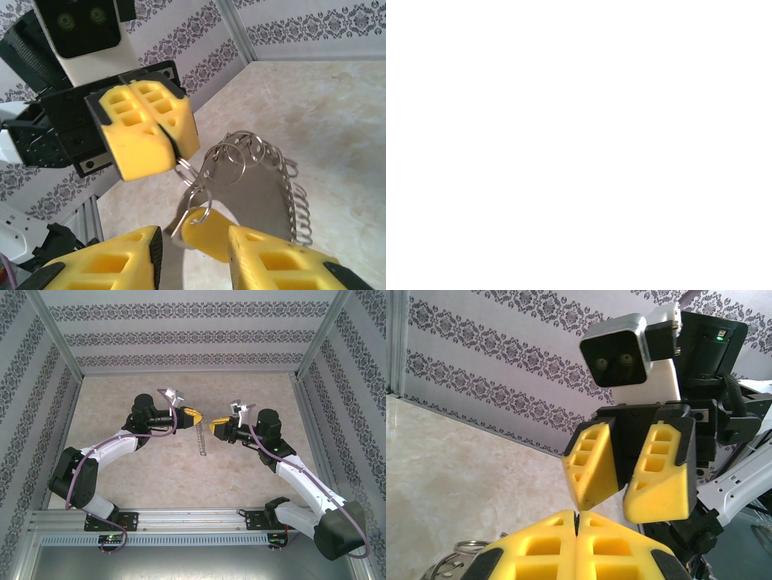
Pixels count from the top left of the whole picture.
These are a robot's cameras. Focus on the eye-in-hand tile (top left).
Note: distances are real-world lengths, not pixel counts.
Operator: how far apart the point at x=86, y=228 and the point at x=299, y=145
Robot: 586 mm
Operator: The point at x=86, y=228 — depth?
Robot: 655 mm
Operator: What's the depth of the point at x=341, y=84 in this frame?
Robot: 503 mm
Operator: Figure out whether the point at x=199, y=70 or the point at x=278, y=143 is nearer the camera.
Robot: the point at x=278, y=143
